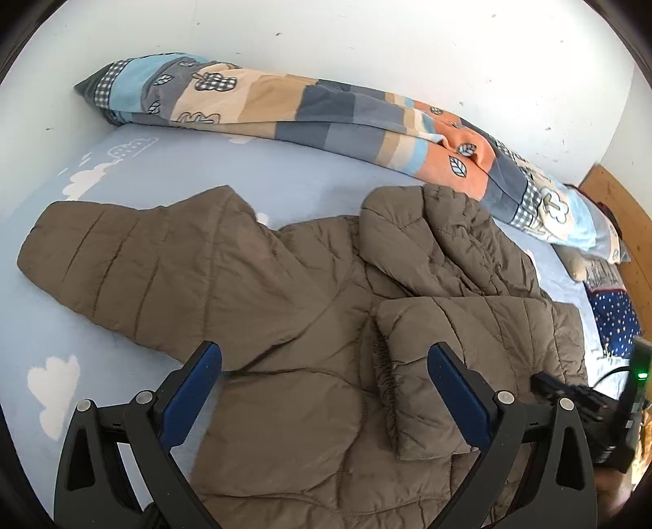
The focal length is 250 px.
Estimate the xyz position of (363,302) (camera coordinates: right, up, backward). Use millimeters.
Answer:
(35, -28, -229)

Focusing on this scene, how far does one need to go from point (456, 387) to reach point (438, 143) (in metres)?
0.553

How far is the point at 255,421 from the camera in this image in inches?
5.53

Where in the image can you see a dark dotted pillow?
(615, 318)

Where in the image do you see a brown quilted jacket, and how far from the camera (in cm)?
(285, 285), 20.1 cm

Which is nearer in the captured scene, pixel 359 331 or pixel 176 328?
pixel 176 328

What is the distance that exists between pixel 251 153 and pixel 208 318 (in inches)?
14.95

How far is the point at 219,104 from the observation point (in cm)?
40.7

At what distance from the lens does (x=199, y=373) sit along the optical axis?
85 millimetres

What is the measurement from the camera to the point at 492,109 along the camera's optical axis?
0.658 m

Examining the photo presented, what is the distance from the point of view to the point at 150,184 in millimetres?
321

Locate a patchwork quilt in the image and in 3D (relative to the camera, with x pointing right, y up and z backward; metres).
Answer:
(285, 106), at (-0.080, 0.339, -0.427)

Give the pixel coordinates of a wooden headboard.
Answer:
[620, 216]

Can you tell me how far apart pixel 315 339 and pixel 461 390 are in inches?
4.96

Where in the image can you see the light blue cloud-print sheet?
[61,326]

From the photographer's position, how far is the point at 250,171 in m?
0.391

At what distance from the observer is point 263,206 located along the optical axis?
34.0 cm

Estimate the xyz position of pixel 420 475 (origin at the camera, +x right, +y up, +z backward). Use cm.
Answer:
(7.0, -15.0, -13.1)

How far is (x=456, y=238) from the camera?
26.7cm

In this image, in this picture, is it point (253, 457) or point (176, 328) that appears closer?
point (253, 457)

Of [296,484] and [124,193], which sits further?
[124,193]

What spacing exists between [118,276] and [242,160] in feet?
1.020
